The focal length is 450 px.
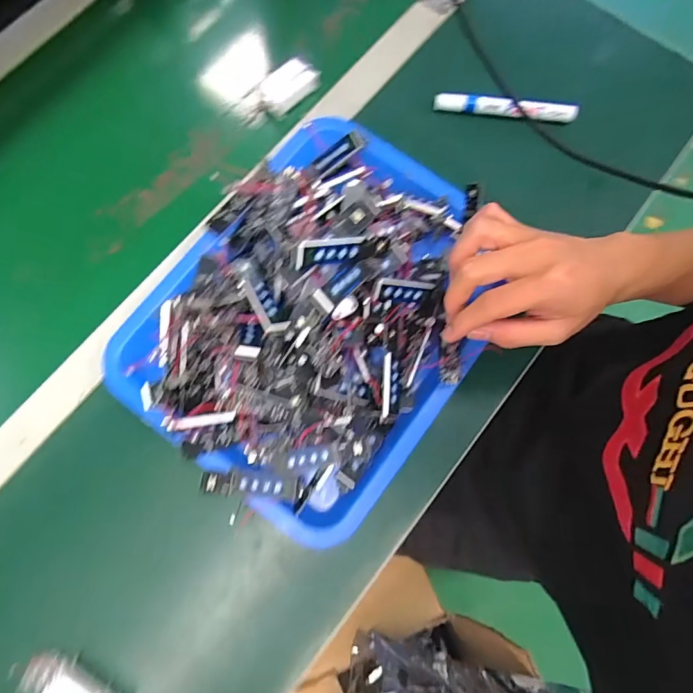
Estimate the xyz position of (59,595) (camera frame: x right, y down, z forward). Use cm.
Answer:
(-29.5, 25.6, 46.1)

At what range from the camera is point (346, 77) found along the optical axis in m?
0.497

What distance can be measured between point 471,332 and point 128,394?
0.944ft

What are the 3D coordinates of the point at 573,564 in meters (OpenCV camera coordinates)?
(0.189, 0.182, 0.374)

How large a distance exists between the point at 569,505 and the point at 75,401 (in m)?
0.460

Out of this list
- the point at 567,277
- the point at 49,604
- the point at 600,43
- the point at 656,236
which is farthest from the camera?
the point at 600,43

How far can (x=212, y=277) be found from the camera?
1.338 feet

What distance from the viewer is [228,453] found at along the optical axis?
0.367m

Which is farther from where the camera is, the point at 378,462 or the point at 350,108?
the point at 350,108

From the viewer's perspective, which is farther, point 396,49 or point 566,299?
point 396,49

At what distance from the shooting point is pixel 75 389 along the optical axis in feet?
1.351

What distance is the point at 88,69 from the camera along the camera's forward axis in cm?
65.5

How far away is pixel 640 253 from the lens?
0.319 m

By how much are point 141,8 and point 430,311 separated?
2.004 feet

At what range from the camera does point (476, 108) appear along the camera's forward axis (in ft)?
1.558

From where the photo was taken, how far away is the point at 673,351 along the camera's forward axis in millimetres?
339

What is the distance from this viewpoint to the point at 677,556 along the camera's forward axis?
24.5 cm

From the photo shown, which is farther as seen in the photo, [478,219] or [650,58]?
[650,58]

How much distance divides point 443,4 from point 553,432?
49.2cm

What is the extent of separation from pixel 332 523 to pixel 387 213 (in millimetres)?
257

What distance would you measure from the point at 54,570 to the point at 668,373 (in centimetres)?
59.1

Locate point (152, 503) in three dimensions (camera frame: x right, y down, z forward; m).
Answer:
(-0.236, 0.191, 0.545)

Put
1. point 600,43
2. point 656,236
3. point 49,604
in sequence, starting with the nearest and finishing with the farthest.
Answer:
point 656,236, point 49,604, point 600,43
